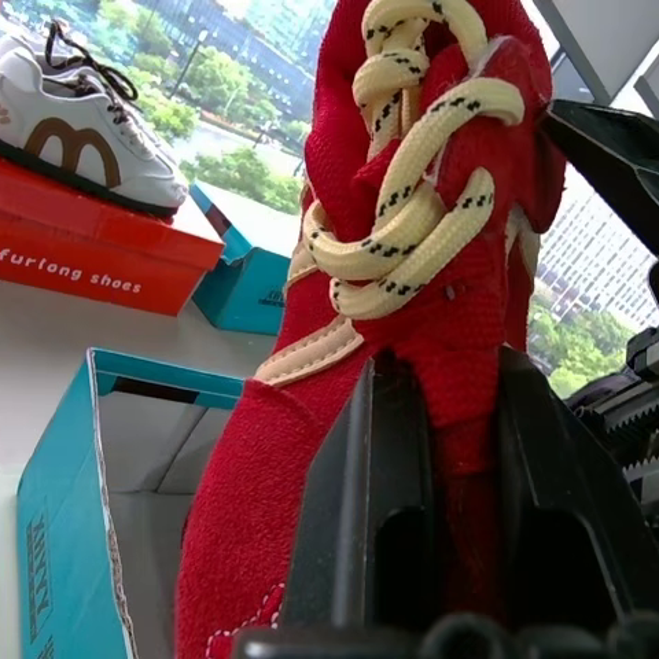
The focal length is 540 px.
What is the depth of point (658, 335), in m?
0.134
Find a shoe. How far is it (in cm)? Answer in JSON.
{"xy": [434, 191], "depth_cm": 7.8}
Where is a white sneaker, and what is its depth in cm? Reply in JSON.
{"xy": [19, 109], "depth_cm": 35.9}
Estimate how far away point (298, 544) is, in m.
0.062
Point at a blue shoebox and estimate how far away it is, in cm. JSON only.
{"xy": [239, 295], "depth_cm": 51.4}
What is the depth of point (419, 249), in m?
0.079
